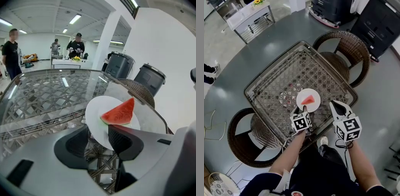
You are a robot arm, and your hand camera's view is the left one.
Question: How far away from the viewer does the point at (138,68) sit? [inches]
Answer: 56.3 inches.

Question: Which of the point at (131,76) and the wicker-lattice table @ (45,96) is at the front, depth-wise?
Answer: The wicker-lattice table @ (45,96).

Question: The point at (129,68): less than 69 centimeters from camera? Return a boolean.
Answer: False

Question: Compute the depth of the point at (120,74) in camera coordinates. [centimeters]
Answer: 126.3 centimeters.

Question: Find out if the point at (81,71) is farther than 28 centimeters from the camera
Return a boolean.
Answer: True

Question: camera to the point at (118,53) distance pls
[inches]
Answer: 41.6 inches.

